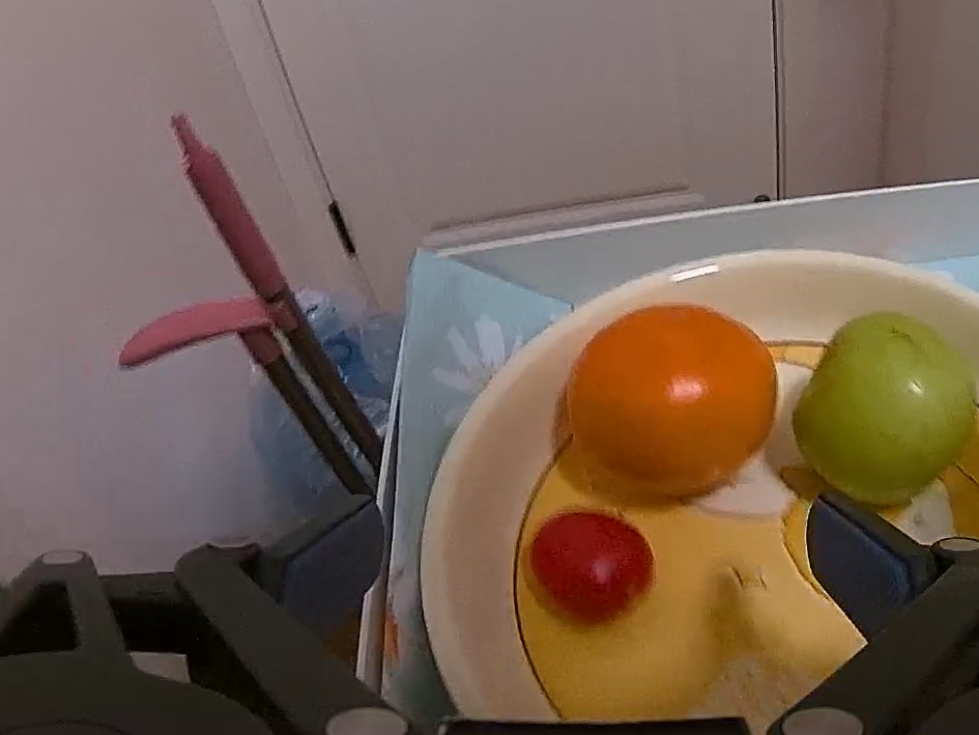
In a mirror-image copy of this photo, is the small red fruit @ (591, 567) to the right or left of the green apple?
right
If the small red fruit @ (591, 567) is dragged toward the green apple, which side of the small red fruit @ (591, 567) trails, right or left?
left
If a level laser beam moves downward across the image from its top, which of the small red fruit @ (591, 567) or the green apple does it cross first?
the green apple
